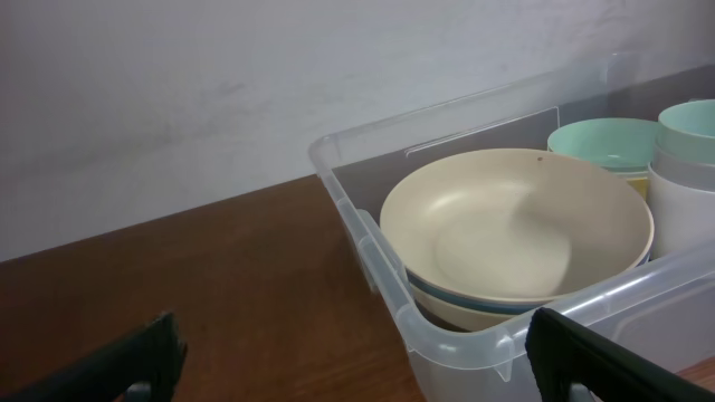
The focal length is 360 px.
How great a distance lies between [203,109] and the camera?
21.76 inches

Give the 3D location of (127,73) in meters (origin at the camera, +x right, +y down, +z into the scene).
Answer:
(-0.329, -0.183, 0.510)

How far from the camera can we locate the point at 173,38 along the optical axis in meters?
0.505

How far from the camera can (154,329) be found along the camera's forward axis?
0.272ft

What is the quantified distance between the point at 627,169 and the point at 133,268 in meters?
0.613

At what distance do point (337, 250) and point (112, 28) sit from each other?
1.410 feet

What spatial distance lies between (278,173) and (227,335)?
0.333 m

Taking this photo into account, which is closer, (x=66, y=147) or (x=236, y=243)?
(x=236, y=243)

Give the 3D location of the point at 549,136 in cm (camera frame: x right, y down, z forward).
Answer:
(22.3, -7.6, 42.3)

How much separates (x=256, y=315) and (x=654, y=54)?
49.7 centimetres

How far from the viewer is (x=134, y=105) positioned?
529mm

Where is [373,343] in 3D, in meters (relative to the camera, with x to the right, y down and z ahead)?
(0.012, 0.117, 0.298)

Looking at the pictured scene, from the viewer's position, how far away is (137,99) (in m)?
0.527

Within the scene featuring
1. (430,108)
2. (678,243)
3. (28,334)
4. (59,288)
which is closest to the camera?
(678,243)

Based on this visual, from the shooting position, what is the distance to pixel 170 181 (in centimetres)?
58.6

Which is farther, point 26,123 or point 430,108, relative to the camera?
point 26,123

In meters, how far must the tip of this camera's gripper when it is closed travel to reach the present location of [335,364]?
0.216

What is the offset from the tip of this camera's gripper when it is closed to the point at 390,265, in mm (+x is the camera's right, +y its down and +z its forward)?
(16, -2, 84)

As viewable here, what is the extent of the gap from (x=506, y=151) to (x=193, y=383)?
36.2 centimetres

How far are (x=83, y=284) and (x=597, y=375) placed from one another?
57.3 centimetres

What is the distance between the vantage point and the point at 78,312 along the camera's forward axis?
0.417 metres

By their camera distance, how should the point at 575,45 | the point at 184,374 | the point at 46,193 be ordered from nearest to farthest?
the point at 184,374 < the point at 46,193 < the point at 575,45

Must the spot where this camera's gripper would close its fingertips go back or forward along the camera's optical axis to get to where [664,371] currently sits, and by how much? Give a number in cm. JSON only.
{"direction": "back", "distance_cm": 3.3}

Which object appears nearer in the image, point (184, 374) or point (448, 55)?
point (184, 374)

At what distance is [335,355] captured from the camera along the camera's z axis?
0.295 meters

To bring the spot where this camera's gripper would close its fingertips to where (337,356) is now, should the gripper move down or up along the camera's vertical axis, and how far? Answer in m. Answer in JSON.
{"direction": "down", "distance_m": 0.092}

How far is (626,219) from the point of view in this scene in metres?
0.278
